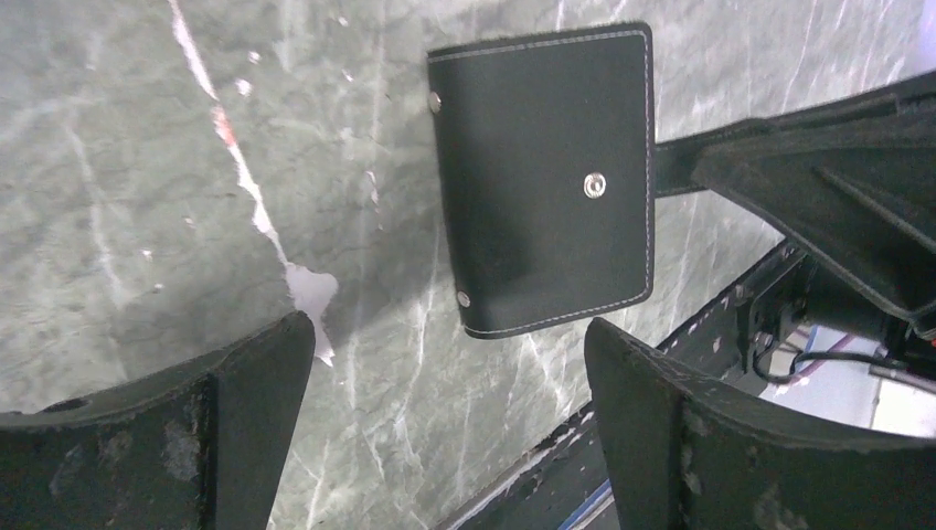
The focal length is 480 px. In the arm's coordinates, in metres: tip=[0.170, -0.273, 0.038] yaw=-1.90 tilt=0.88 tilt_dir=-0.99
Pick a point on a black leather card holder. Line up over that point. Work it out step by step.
Black leather card holder: pixel (541, 98)
Going straight down, the gripper lands at: (395, 297)
Offset right in the image ≈ 0.038 m
Offset up in the image ≈ 0.070 m
Image right, in the arm's axes = (cos(yaw), sin(yaw)) = (cos(-1.90), sin(-1.90)) = (-0.323, -0.946)
Image up, in the arm's axes = (-sin(yaw), cos(yaw)) = (0.946, -0.323)
Move = offset right · image right + offset up · image up = 0.038 · (-0.323, -0.946) + 0.070 · (0.946, -0.323) = (0.054, -0.059) m
Target = tip + move = (0.170, -0.273) + (0.054, -0.059) = (0.224, -0.332) m
Distance to move = √(0.054² + (-0.059)²) = 0.080 m
Already lined up (within 0.02 m)? 0.080 ≥ 0.02, so no
